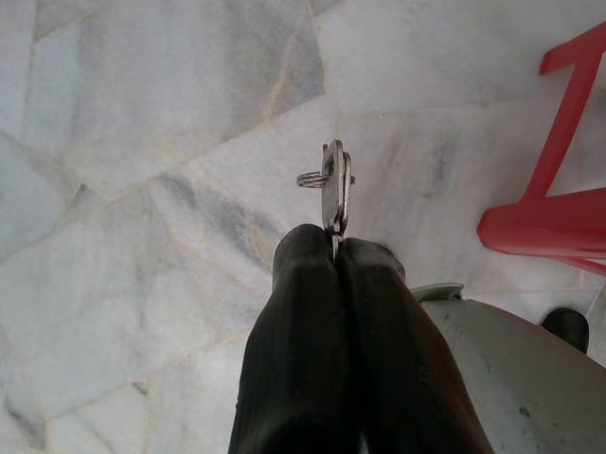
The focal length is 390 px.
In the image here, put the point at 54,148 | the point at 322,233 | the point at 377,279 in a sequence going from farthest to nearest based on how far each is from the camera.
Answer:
the point at 54,148 > the point at 322,233 > the point at 377,279

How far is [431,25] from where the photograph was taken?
0.620 meters

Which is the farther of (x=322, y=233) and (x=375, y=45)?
(x=375, y=45)

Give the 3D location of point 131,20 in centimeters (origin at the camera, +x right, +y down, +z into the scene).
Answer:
(-31.2, -37.1, 68.1)

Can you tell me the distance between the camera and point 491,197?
618 mm

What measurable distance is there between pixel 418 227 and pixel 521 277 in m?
0.182

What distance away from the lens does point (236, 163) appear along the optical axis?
26.25 inches

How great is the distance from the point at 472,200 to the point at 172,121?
1.735ft

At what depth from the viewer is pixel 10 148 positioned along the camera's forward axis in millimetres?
719

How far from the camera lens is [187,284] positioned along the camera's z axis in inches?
26.93

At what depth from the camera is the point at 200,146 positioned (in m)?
0.674

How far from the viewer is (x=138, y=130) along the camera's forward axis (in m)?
0.687

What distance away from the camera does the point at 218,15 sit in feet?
2.167

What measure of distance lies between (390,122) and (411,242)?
7.95 inches

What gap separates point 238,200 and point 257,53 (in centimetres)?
25.5

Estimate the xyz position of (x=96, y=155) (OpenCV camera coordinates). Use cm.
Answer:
(-38.4, -13.1, 69.9)

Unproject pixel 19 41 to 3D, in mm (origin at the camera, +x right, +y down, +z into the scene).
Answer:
(-531, -346, 708)

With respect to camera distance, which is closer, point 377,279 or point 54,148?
point 377,279

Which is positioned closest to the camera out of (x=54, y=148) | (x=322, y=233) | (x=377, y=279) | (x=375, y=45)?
(x=377, y=279)

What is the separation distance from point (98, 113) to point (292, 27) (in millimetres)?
382

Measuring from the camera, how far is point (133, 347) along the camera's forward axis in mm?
701

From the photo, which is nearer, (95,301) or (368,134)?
(368,134)

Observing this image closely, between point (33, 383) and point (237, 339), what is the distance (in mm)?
416
